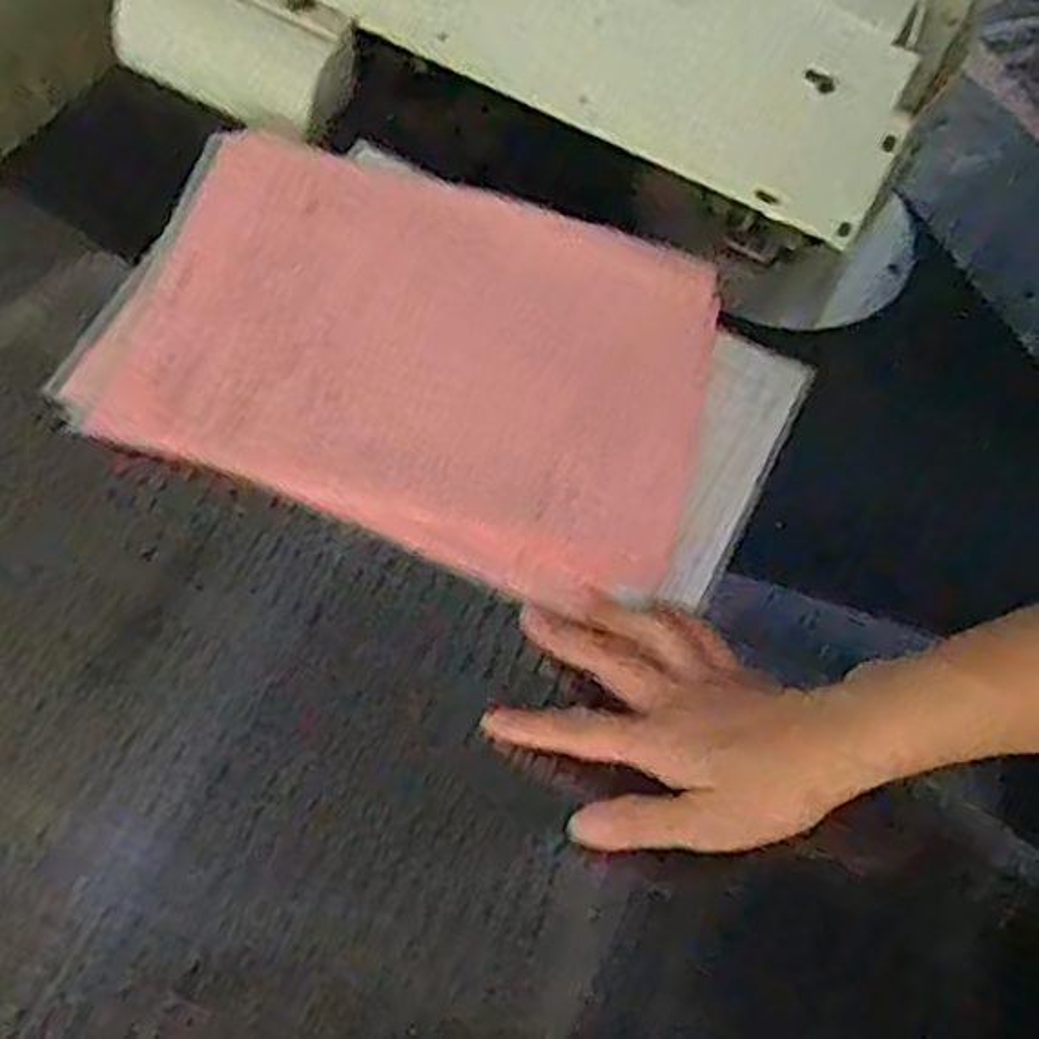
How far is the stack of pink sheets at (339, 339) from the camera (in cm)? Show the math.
Edge pixels: (87, 330), (679, 527)
Real size ≈ 33.3 cm
Apparent size = √((679 − 87)² + (527 − 330)²) = 624 px
Focal length ≈ 1070 px
Distance = focal length × real size ÷ apparent size = 1070 × 33.3 ÷ 624 = 57.1 cm
